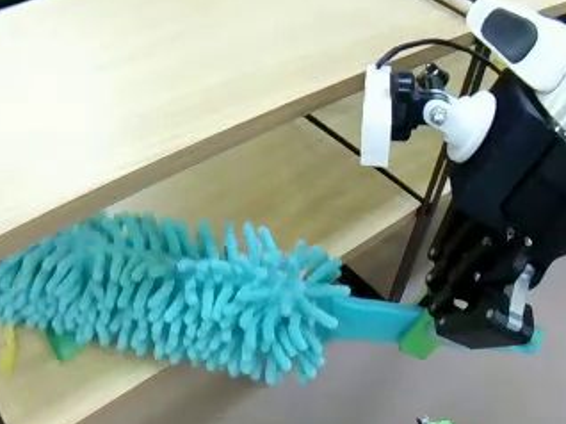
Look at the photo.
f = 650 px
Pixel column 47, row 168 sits 28.8 centimetres from the camera.
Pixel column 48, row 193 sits 27.6 centimetres from the camera.
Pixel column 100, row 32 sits 37.9 centimetres from the camera.
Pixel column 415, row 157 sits 62.3 centimetres from the camera.
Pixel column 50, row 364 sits 41.0 centimetres from the camera.
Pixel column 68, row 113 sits 31.8 centimetres from the camera.
